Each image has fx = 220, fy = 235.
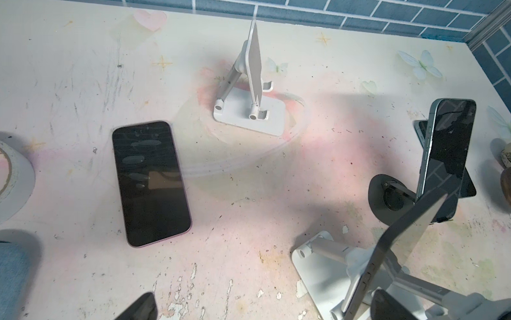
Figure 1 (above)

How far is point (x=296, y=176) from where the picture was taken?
33.0 cm
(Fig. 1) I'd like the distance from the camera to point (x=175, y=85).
35.4 cm
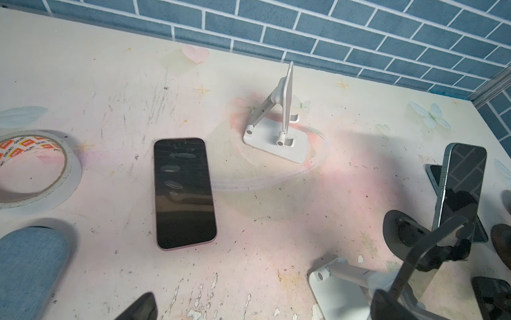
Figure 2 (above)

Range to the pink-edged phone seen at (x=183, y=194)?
29.2 cm
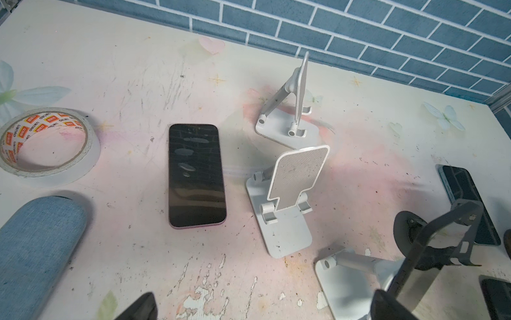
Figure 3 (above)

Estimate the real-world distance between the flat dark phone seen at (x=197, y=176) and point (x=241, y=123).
12.4 cm
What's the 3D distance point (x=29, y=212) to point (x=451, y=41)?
80.8 cm
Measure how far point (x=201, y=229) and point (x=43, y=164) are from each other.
20.6 cm
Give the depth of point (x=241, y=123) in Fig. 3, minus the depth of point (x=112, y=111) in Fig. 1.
6.4 cm
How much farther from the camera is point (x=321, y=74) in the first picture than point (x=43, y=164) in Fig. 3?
16.2 cm
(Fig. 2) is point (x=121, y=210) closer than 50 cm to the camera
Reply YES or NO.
YES
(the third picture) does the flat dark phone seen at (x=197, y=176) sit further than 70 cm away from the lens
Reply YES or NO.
NO
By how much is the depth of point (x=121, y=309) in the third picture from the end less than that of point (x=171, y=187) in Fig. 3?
6.2 cm
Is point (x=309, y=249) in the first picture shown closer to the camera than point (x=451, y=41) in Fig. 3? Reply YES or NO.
YES
